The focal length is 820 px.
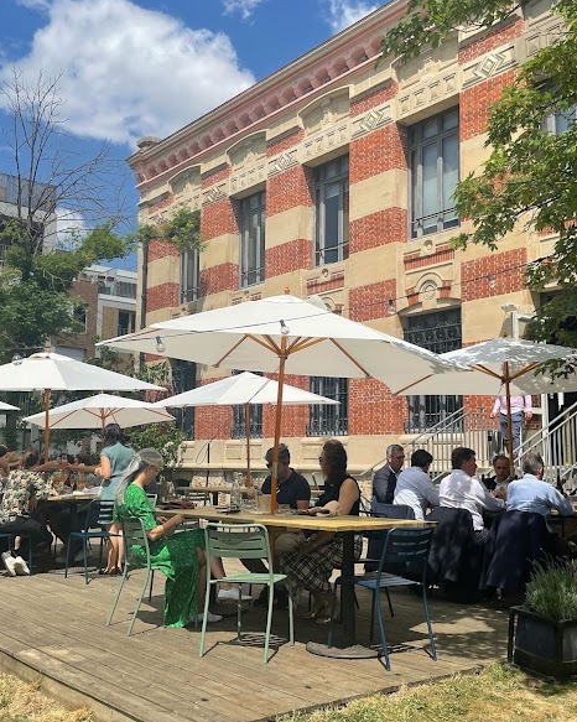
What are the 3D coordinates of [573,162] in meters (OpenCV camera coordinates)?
(2.36, -1.64, 6.74)

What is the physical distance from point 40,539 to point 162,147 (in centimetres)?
1630

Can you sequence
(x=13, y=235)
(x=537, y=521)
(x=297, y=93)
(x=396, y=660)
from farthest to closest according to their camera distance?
(x=13, y=235), (x=297, y=93), (x=537, y=521), (x=396, y=660)

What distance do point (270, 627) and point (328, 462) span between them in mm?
1737

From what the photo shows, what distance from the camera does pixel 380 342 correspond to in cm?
715

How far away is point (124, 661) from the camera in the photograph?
557 centimetres

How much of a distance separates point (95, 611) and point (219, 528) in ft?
7.16

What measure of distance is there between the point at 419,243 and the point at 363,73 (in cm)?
424

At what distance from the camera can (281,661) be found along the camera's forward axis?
5.70 meters

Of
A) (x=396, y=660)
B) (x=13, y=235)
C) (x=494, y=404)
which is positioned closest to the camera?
(x=396, y=660)

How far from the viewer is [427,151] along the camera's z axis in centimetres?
1658

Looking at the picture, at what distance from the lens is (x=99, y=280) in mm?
38975

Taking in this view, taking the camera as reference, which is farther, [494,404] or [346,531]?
[494,404]

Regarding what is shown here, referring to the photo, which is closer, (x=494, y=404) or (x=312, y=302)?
(x=312, y=302)

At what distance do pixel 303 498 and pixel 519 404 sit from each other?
21.1ft

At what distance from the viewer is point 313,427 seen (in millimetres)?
18300

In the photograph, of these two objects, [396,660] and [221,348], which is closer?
[396,660]

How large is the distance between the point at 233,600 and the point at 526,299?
845cm

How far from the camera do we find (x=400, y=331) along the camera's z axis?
16.3m

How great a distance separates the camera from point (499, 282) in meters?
14.4

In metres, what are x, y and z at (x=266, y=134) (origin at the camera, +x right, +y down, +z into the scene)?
(-0.54, -5.65, 20.37)

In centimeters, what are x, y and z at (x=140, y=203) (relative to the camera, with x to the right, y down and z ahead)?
(-456, -485, 2521)

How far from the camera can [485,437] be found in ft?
45.9
